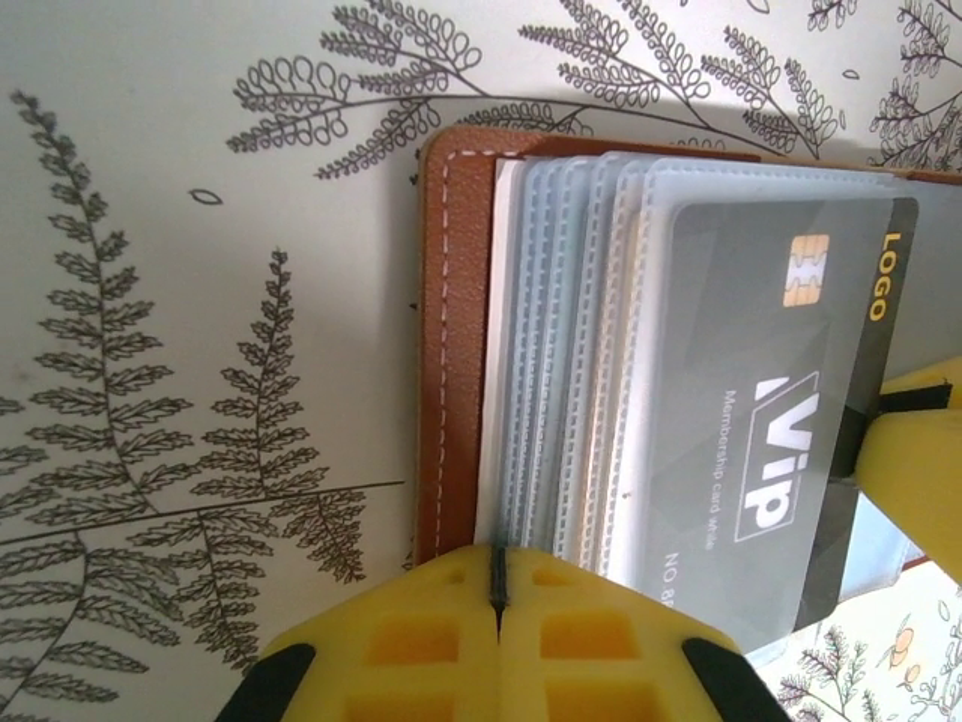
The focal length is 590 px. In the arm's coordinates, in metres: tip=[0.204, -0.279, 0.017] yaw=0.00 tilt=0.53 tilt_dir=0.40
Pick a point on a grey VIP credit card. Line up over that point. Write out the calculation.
Grey VIP credit card: at (767, 406)
Spot straight below the gripper: (482, 559)
Gap right in the image ≈ 0.045 m
Gap up in the image ≈ 0.024 m
Image right, in the arm's axes = (cos(yaw), sin(yaw)) = (cos(0.00), sin(0.00)) = (1.000, 0.000)
Image up, in the arm's axes = (-sin(yaw), cos(yaw)) = (0.000, 1.000)
Move = gap right × image right + gap up × image up = 0.045 × (1.000, 0.000) + 0.024 × (0.000, 1.000) = (0.045, 0.024) m
Target = tip + move = (0.204, -0.279) + (0.045, 0.024) = (0.249, -0.255) m
Distance to move = √(0.045² + 0.024²) = 0.051 m
Lined up to begin with (within 0.02 m)? 0.051 ≥ 0.02, so no
